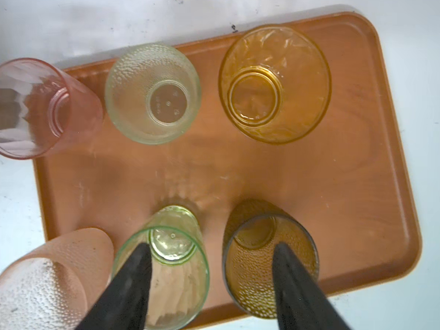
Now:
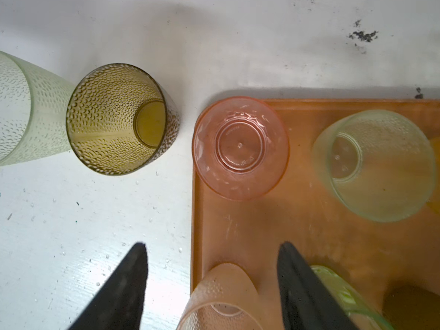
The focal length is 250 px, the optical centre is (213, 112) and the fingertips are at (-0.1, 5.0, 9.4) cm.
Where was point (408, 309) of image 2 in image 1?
[239, 220]
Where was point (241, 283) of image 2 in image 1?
[89, 243]
